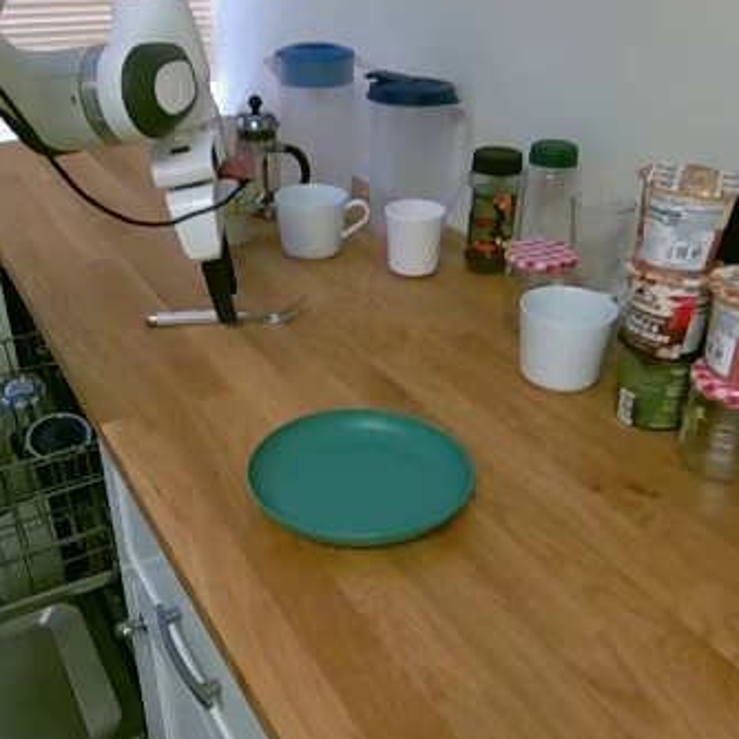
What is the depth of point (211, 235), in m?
0.888
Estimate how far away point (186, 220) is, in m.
0.880
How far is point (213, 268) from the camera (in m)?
0.950
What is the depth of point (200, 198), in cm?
87.4
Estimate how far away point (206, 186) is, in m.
0.875
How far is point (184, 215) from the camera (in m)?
0.878
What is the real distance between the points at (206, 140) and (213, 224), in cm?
9.0
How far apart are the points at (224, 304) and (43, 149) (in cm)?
25.0
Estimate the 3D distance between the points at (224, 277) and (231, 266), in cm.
10.1
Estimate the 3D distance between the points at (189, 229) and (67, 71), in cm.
18.2
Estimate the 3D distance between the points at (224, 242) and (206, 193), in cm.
16.4
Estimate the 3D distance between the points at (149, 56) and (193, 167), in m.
0.114
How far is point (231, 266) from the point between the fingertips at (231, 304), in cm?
5.1
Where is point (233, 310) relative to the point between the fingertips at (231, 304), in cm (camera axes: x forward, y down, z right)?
-4.9, 1.5, 0.8
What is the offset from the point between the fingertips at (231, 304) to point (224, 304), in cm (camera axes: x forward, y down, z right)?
-5.6, 0.9, -0.1
